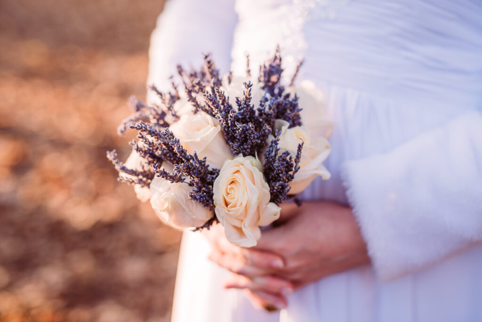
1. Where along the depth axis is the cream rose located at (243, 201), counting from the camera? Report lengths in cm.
Looks like 37 cm.
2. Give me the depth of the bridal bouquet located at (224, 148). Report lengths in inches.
Close to 16 in.
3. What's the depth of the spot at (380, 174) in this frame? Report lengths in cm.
Roughly 49 cm.
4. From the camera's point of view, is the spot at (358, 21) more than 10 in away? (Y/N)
Y
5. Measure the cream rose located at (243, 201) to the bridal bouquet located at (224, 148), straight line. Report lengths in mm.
Somewhere around 65 mm.
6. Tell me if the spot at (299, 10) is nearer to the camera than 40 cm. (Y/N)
N
